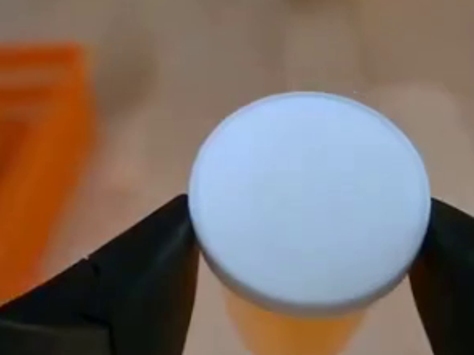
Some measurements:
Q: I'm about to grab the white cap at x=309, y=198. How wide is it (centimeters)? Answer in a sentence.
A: The span of the white cap at x=309, y=198 from edge to edge is 5 cm.
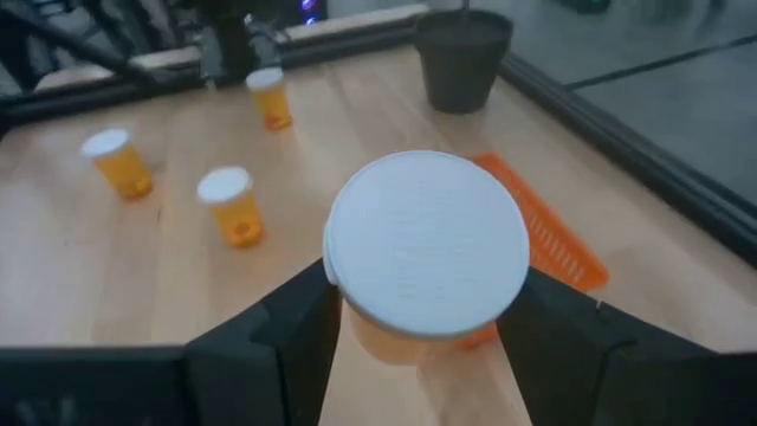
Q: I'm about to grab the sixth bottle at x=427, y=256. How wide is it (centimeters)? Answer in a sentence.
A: The span of the sixth bottle at x=427, y=256 from edge to edge is 5 cm.
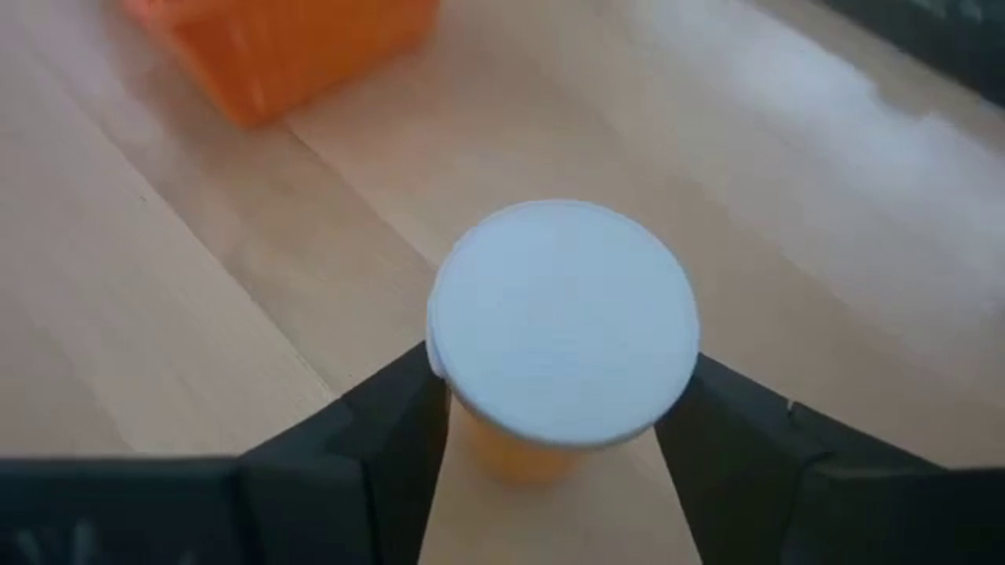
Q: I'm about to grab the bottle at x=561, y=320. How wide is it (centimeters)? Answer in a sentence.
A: The span of the bottle at x=561, y=320 from edge to edge is 5 cm.
